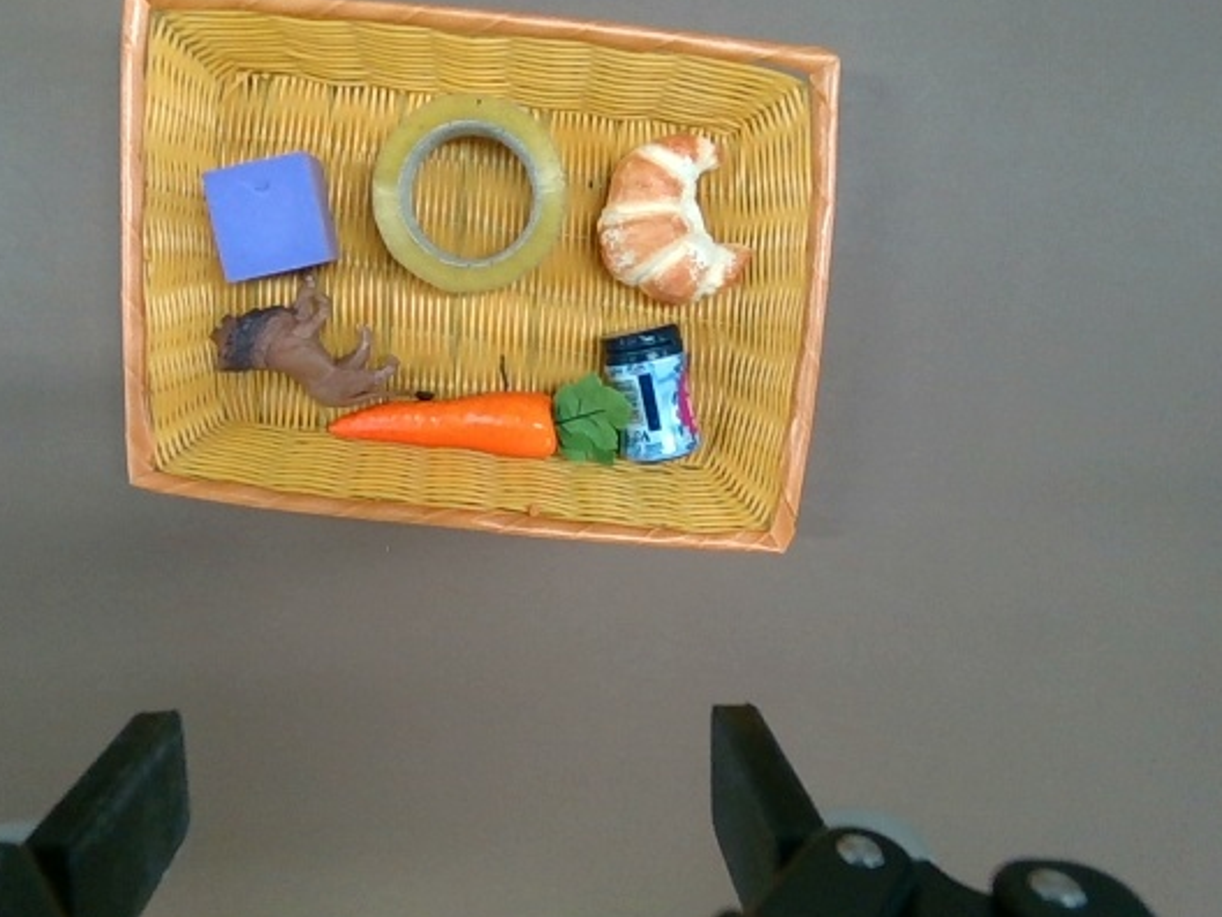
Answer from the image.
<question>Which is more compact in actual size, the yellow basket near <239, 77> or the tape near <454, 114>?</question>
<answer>tape</answer>
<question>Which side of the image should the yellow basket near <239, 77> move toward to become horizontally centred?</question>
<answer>right</answer>
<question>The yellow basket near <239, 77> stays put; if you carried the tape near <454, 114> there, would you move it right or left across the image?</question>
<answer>left</answer>
